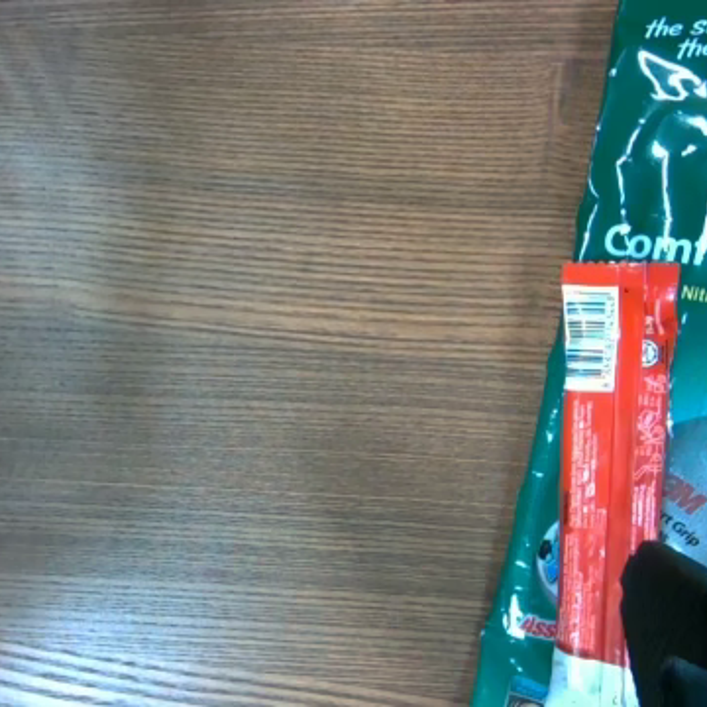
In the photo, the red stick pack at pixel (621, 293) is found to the right of the gripper.
